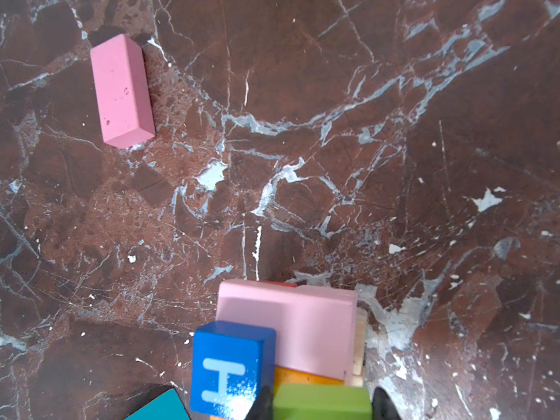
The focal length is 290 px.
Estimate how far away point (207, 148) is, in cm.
18.3
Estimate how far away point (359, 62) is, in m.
0.161
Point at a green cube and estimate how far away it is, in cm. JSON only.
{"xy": [321, 417], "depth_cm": 8.0}
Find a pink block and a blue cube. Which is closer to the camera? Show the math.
Pink block: at (118, 67), depth ≈ 18.3 cm
Blue cube: at (234, 349), depth ≈ 10.8 cm
Comparison: 10.8 < 18.3
Closer to the camera: blue cube
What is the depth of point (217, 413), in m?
0.110
